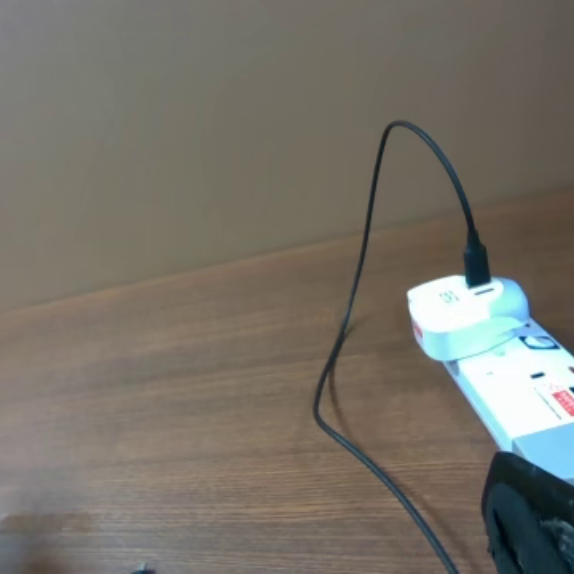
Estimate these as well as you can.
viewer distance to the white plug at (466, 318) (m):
0.317
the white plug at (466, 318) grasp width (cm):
6.9
